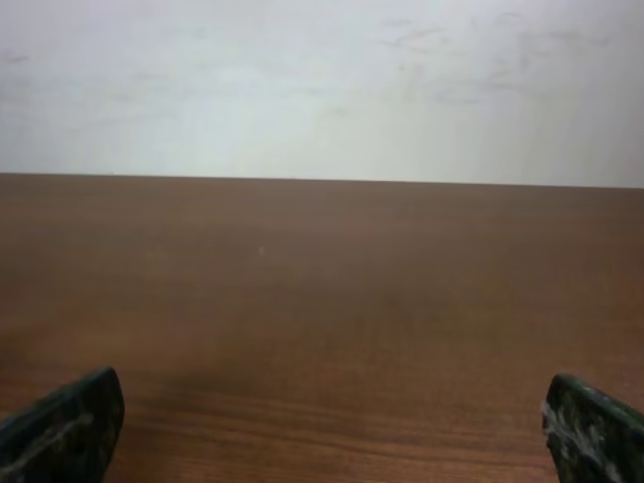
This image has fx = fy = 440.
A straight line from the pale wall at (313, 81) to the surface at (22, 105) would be 436 mm long.
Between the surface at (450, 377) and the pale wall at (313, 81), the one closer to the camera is the surface at (450, 377).
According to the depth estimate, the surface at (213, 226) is 527 mm from the camera.
